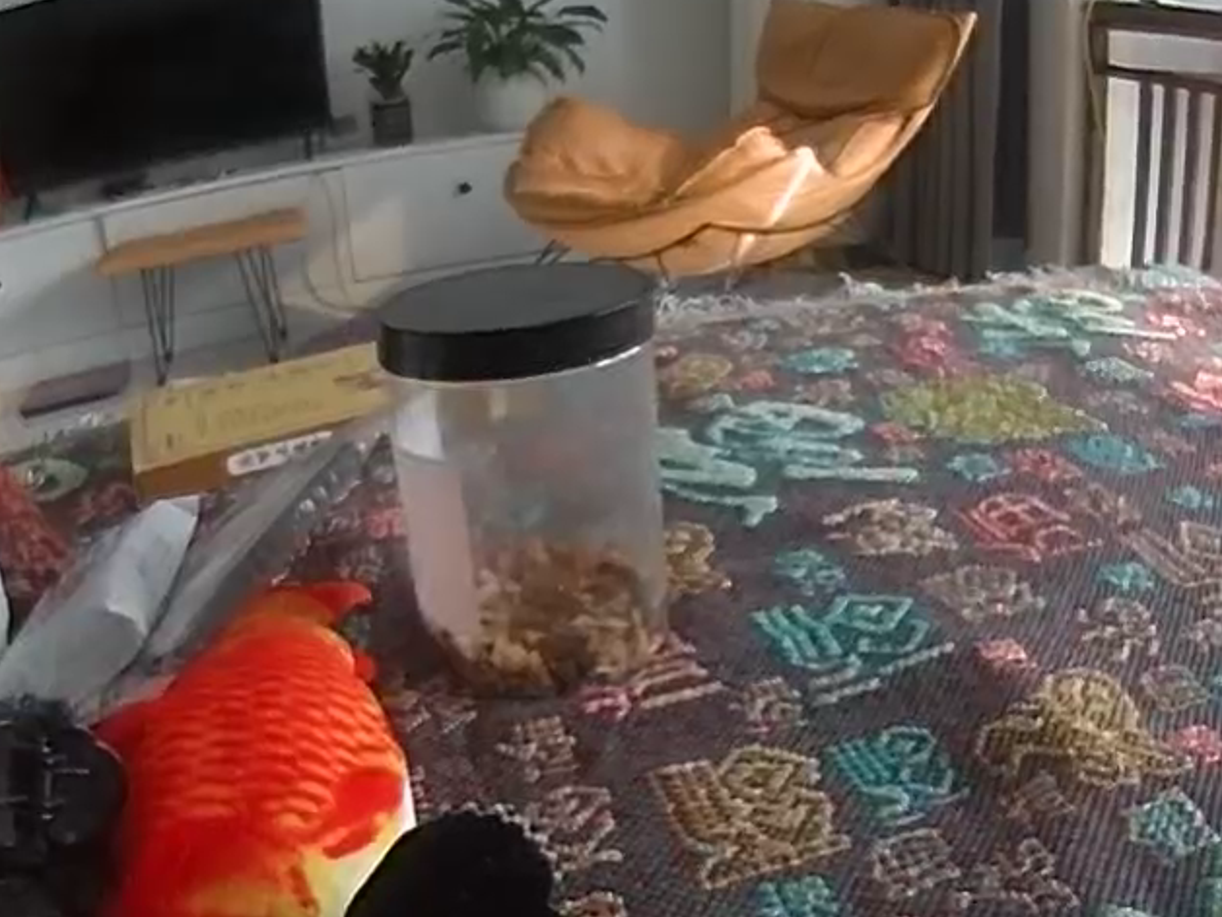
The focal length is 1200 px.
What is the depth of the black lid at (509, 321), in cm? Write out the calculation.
Real size ≈ 8.2 cm
Opposite edges: (377, 334), (653, 308)
Size in pixels = sqrt((653 - 377)^2 + (334 - 308)^2) = 277 px
Depth = focal length * real size / size in pixels = 1200 * 8.2 / 277 = 35.5 cm
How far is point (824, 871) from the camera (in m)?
0.306
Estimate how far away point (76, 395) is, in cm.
242.4
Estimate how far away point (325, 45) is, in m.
2.608
